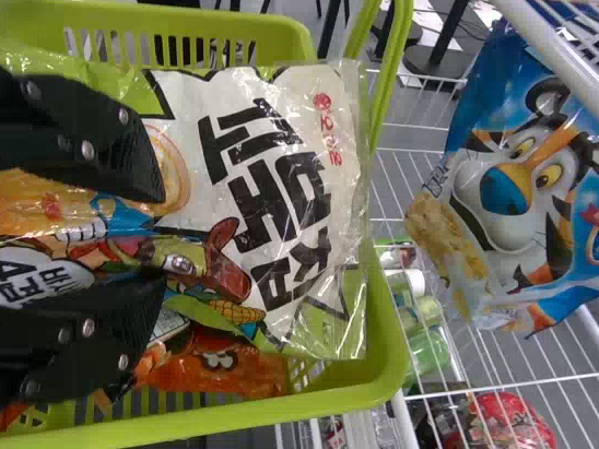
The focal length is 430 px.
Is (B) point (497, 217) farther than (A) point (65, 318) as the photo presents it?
Yes

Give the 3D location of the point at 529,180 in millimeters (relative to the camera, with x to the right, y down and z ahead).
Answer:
(197, -38, 363)

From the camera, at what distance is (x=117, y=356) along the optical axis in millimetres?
145

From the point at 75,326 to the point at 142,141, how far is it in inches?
2.67

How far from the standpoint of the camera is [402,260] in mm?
752

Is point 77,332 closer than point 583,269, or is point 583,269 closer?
point 77,332

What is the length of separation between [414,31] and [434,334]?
2.23m

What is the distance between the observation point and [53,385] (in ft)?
0.40

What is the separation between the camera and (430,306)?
2.290ft

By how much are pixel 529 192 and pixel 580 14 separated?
0.504 feet

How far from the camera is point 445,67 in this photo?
2.26 m

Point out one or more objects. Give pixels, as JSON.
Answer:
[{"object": "orange-red bag", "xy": [222, 374]}, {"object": "basket", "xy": [390, 359]}]

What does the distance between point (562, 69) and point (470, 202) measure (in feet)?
0.72

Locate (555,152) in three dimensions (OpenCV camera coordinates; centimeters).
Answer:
(21.1, -6.0, 34.7)

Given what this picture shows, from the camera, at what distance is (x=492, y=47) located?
40.8 centimetres

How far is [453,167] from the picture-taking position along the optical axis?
43.4cm

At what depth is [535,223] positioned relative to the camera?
0.36m

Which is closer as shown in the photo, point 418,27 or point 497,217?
point 497,217
